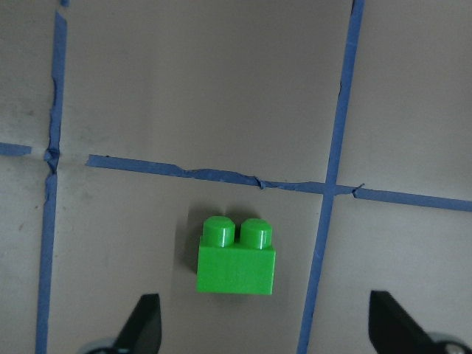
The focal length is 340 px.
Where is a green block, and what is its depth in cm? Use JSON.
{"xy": [233, 267], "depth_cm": 27.8}
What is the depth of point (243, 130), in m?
0.294
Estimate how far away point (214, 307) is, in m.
0.317
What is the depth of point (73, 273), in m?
0.303
